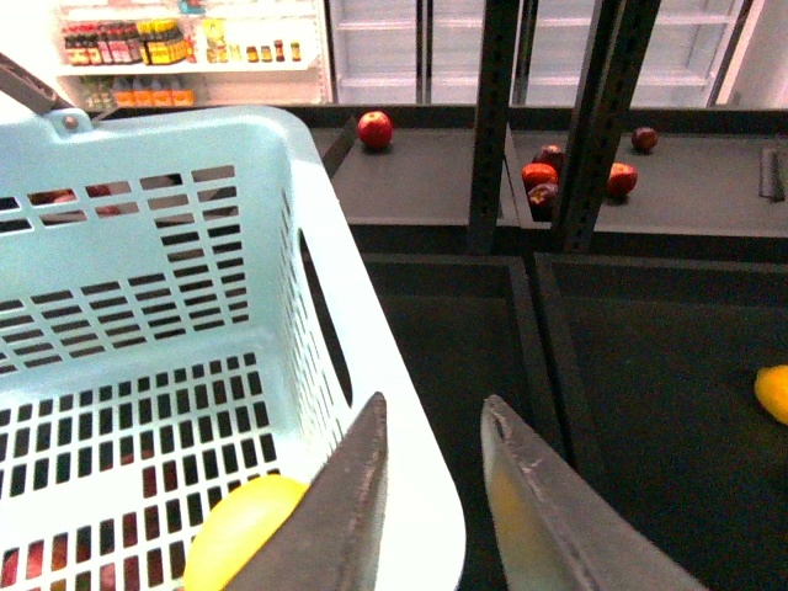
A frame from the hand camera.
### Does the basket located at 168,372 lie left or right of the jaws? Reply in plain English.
To line up with the basket located at 168,372, the gripper must shift left.

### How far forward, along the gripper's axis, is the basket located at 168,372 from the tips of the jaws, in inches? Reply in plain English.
The remaining forward travel before the fingers are even with the basket located at 168,372 is 9.1 inches.

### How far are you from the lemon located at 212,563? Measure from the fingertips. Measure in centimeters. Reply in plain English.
The distance from the fingertips to the lemon located at 212,563 is 22.5 centimeters.

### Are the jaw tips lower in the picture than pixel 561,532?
No.

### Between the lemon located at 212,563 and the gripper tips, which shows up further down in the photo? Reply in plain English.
The lemon located at 212,563 is further down in the photo.

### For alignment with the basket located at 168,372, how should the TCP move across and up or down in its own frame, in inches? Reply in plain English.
The in-plane displacement from the gripper axis to the basket located at 168,372 amounts to 7.4 inches to the left and 6.8 inches down.

